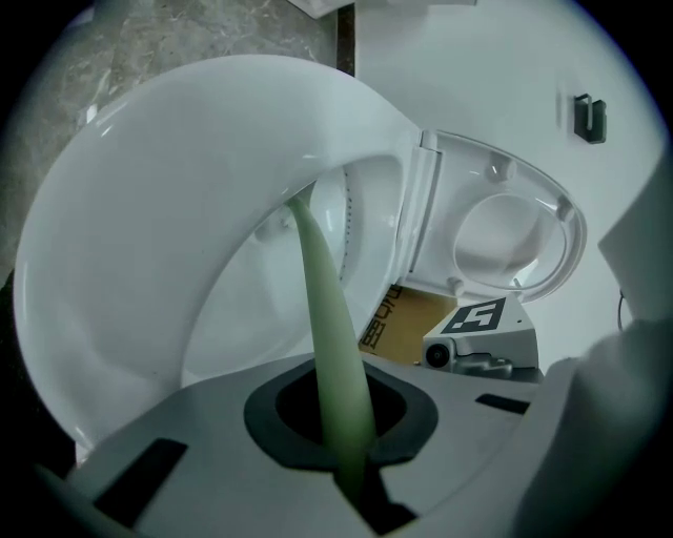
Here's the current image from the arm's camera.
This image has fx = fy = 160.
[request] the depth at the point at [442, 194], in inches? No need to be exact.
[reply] Around 11 inches.
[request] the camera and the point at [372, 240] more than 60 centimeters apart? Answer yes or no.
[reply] no
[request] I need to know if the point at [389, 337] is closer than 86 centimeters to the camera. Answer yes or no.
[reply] yes
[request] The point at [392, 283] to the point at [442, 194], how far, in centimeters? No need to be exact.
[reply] Around 24 centimeters, point to point.
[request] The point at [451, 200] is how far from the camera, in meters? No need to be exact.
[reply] Its depth is about 0.28 meters.
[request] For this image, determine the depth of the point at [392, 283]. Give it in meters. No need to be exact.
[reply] The camera is 0.39 meters from the point at [392, 283].
